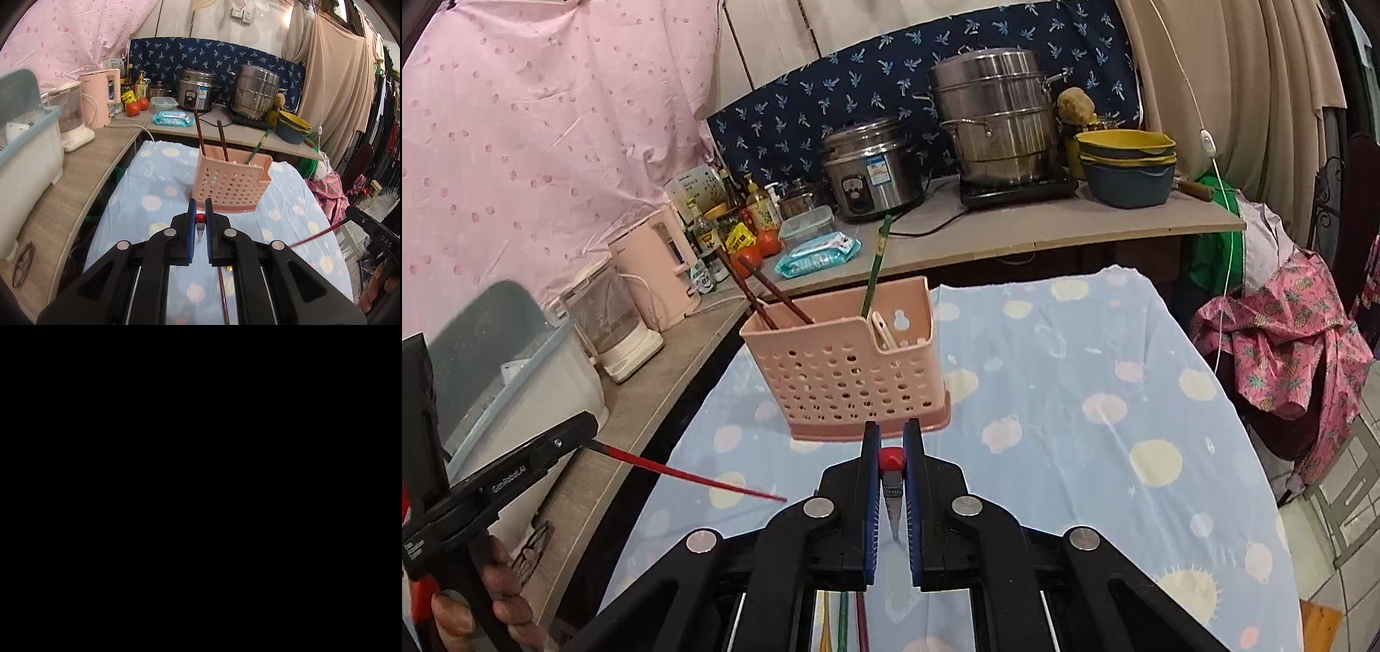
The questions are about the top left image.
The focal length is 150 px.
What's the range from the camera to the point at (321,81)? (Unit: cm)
81.4 cm

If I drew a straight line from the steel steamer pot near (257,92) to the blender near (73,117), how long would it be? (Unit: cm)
87.7 cm

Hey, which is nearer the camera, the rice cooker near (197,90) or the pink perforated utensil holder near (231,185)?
the pink perforated utensil holder

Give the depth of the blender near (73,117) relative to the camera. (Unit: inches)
14.9 in

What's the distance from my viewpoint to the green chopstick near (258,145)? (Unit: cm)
35.2 cm

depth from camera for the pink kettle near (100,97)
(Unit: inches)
18.8 in

